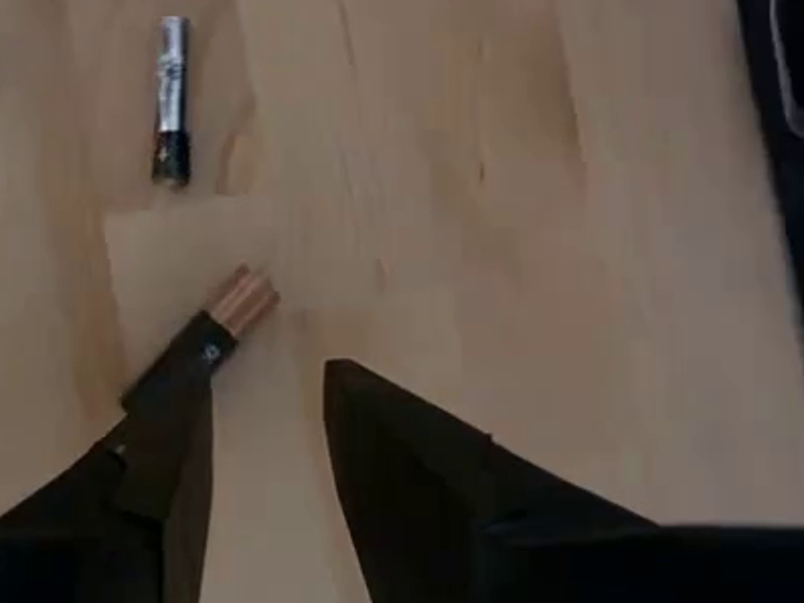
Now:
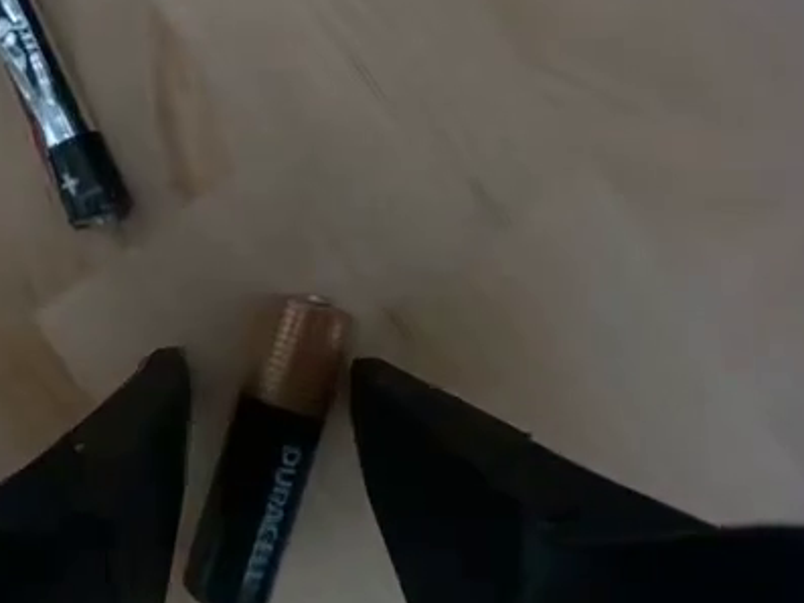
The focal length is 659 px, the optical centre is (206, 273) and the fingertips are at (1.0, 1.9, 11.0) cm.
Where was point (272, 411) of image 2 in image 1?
[213, 324]
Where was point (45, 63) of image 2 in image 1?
[180, 87]
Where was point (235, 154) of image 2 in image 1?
[255, 183]
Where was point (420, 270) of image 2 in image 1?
[329, 295]
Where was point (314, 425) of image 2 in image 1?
[232, 341]
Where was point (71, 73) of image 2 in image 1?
[190, 99]
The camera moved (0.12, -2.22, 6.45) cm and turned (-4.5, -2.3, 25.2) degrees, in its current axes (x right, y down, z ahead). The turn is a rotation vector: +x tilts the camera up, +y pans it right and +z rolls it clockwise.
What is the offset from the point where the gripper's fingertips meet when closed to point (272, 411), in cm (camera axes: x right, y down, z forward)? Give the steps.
Match in image 1: (213, 324)
Lens distortion: small
With the camera's turn undone = (213, 324) rotated by (4.5, 2.3, -25.2) degrees = (248, 260)
Parallax in y = 260 − 411 = -151 px
Pixels from centre = 260 − 273 = -13 px
Depth = (focal length × move down − pixels from centre × move ahead) / parallax = (659 × (-2.22) − (-13) × 6.45) / (-151) = (-1462.98 − (-83.85)) / (-151) = -1379.13 / (-151) = 9.1 cm
Right of the camera = (x − centre x) × depth / focal length = (272 − 206) × 9.1 / 659 = 0.9 cm
Down from the camera = (y − centre y) × depth / focal length = (411 − 273) × 9.1 / 659 = 1.9 cm
Offset = (right, down, depth) − fingertips = (0.9, 1.9, 9.1) − (1.0, 1.9, 11.0) = (-0.1, 0.0, -1.9) cm
Between the fingers? yes
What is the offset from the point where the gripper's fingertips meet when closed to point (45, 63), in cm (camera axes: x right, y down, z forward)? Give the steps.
Match in image 1: (180, 87)
Lens distortion: small
With the camera's turn undone = (180, 87) rotated by (4.5, 2.3, -25.2) degrees = (116, 56)
Parallax in x = 116 − 45 = 71 px
Pixels from centre = 116 − 206 = -90 px
Depth = (focal length × move right − pixels from centre × move ahead) / parallax = (659 × 0.12 − (-90) × 6.45) / 71 = (79.08 − (-580.5)) / 71 = 659.58 / 71 = 9.3 cm
Right of the camera = (x − centre x) × depth / focal length = (45 − 206) × 9.3 / 659 = -2.3 cm
Down from the camera = (y − centre y) × depth / focal length = (63 − 273) × 9.3 / 659 = -3.0 cm
Offset = (right, down, depth) − fingertips = (-2.3, -3.0, 9.3) − (1.0, 1.9, 11.0) = (-3.3, -4.9, -1.7) cm
Between the fingers? no
